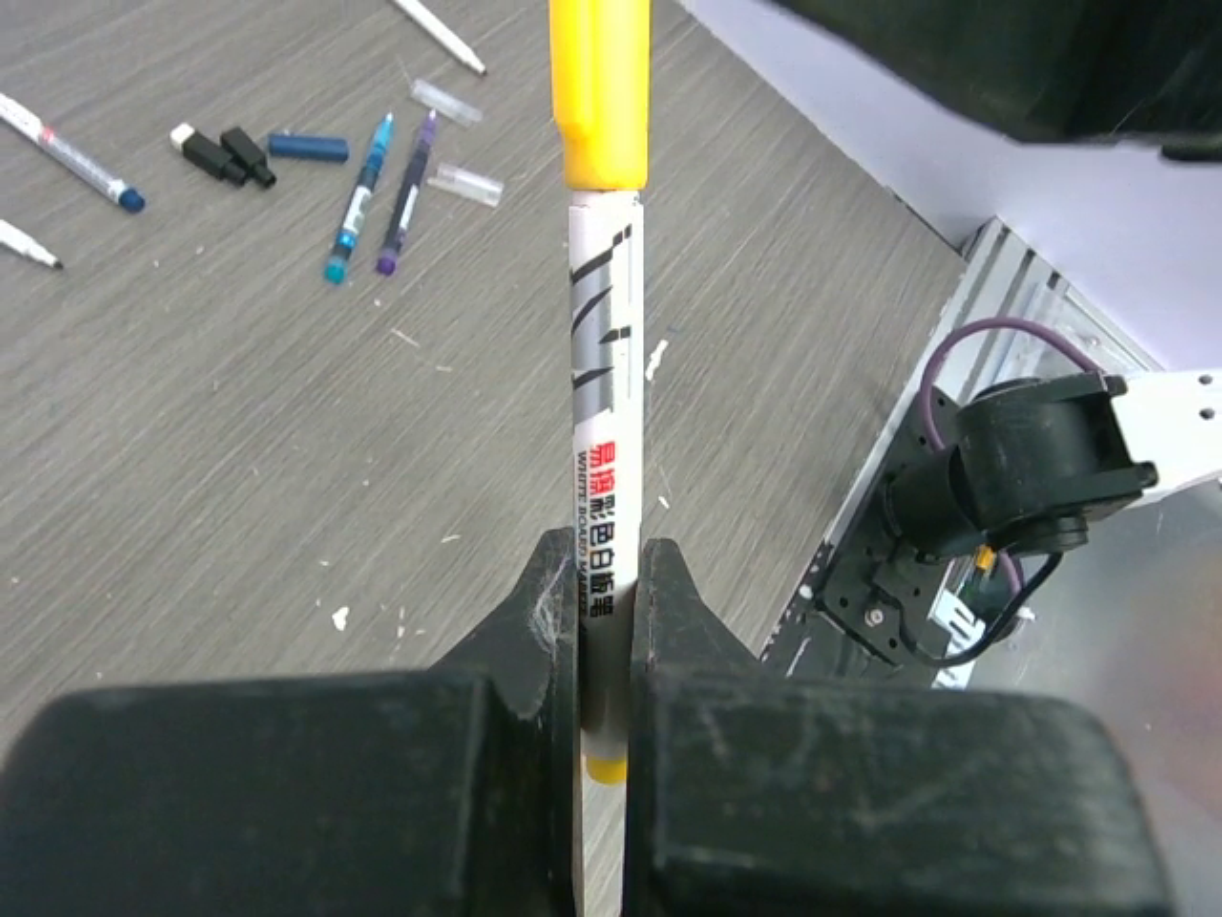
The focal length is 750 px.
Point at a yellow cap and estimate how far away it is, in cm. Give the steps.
Position in the image: (600, 37)
Edges: (554, 95), (648, 95)
Apparent size = 648 - 554 = 94 px
Physical size ≈ 1.1 cm
Depth = focal length × physical size / apparent size = 750 × 1.1 / 94 = 8.8 cm
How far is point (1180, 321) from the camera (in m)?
0.621
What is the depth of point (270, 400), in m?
0.370
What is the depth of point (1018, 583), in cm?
50.3
